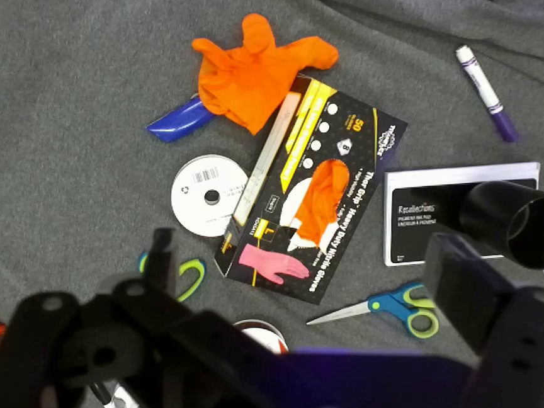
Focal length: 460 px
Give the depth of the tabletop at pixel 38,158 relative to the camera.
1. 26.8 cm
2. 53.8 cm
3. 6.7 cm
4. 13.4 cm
2. 53.8 cm
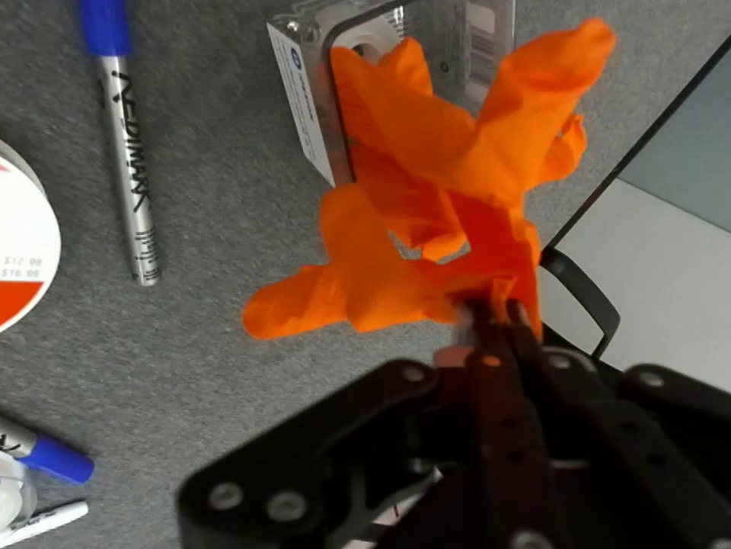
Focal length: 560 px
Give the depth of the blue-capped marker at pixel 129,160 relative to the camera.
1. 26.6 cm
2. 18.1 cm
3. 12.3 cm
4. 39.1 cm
1. 26.6 cm
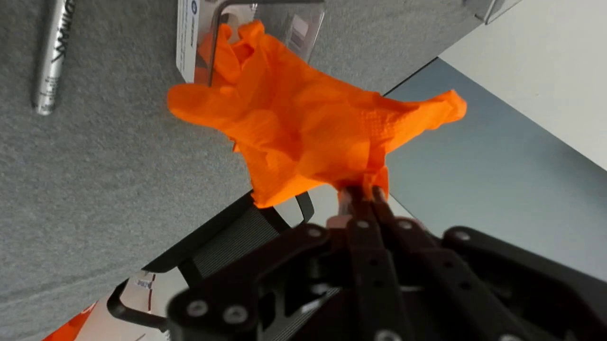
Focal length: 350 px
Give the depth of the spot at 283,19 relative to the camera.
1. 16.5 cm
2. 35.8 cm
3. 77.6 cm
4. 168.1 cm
2. 35.8 cm
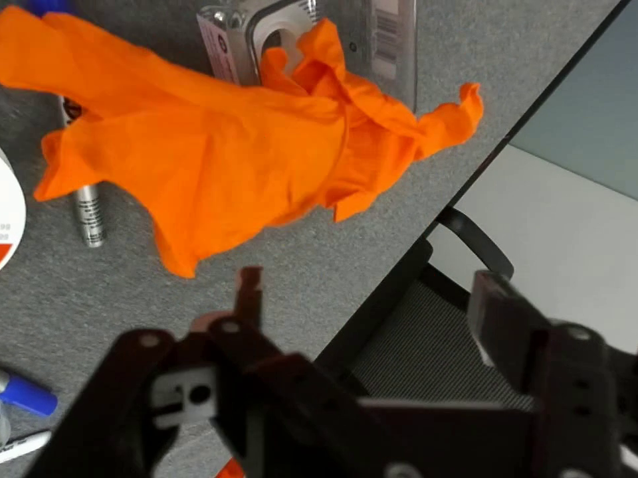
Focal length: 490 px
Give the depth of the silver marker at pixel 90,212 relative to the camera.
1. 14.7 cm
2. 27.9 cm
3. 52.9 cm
2. 27.9 cm
